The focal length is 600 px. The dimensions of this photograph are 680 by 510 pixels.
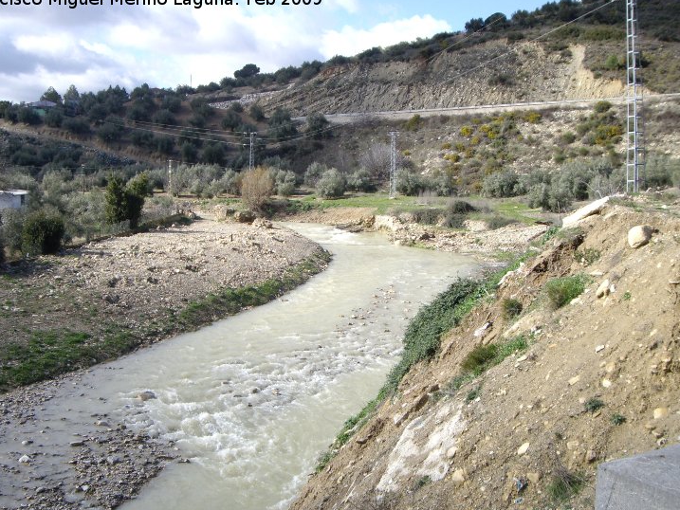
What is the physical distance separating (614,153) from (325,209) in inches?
877

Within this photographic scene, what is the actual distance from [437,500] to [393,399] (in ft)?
12.3

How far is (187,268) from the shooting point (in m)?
20.7

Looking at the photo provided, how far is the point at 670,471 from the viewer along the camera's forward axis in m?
2.74

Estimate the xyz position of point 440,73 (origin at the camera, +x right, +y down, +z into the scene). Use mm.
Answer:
(12863, -23242, 77785)

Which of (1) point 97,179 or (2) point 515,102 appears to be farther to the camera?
(2) point 515,102

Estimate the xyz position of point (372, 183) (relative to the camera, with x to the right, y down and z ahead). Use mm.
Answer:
(2947, -6547, 55368)

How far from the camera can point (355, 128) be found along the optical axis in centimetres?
7177

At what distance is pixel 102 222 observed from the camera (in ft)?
97.7

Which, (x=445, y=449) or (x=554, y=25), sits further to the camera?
(x=554, y=25)

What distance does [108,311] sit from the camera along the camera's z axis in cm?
1603

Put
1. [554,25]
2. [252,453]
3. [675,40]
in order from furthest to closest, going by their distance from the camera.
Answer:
[554,25] → [675,40] → [252,453]

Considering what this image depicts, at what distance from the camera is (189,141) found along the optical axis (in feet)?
237

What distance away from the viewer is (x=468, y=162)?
55.0 metres

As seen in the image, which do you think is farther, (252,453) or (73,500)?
(252,453)

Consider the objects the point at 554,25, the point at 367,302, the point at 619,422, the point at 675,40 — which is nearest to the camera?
the point at 619,422

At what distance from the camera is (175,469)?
29.8 feet

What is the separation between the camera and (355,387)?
1228cm

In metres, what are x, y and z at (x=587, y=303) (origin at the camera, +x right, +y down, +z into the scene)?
(2.76, 0.55, 6.76)

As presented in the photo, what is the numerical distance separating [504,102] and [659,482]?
70069 mm

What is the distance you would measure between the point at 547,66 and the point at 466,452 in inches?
2804

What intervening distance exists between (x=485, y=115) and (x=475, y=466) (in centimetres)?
6192

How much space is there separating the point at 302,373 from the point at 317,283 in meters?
10.1
